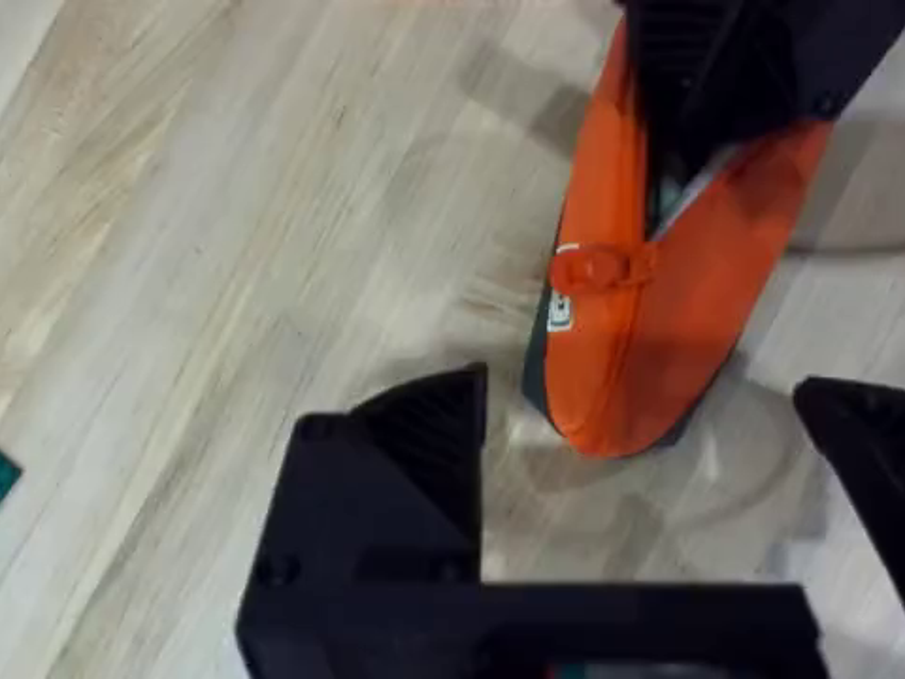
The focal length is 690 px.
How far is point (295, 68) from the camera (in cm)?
36.3
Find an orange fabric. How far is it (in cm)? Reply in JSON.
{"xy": [664, 293], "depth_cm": 25.3}
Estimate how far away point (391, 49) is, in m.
0.36
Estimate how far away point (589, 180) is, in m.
0.26
